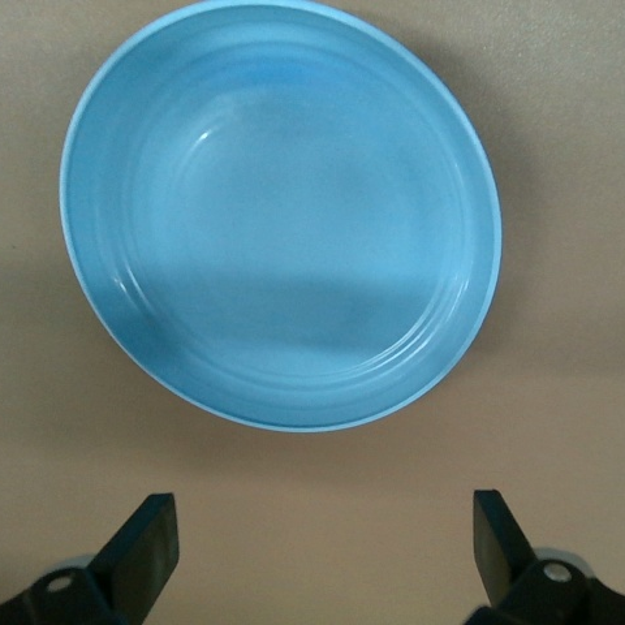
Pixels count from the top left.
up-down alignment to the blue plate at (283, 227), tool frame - Up: 92 mm.
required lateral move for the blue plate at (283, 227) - Left.
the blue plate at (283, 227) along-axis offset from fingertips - 86 mm.
